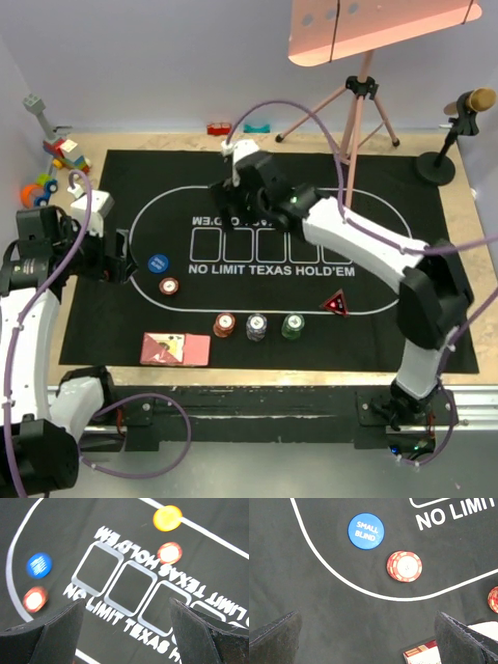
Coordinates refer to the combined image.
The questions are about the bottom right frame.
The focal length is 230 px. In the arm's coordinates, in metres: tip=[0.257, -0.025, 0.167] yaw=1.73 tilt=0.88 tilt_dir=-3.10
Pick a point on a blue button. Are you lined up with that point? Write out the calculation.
Blue button: pixel (365, 530)
Going straight down, the gripper lands at: (356, 600)
Offset right in the image ≈ 0.011 m
Offset up in the image ≈ 0.093 m
Image right, in the arm's axes = (cos(yaw), sin(yaw)) = (cos(1.73), sin(1.73)) = (-0.159, 0.987)
Image up, in the arm's axes = (-sin(yaw), cos(yaw)) = (-0.987, -0.159)
Move = offset right × image right + offset up × image up = 0.011 × (-0.159, 0.987) + 0.093 × (-0.987, -0.159) = (-0.094, -0.004) m
New position = tip + move = (0.257, -0.025) + (-0.094, -0.004) = (0.163, -0.029) m
Distance to move = √((-0.094)² + (-0.004)²) = 0.094 m
Lined up (within 0.02 m)? 0.094 ≥ 0.02, so no
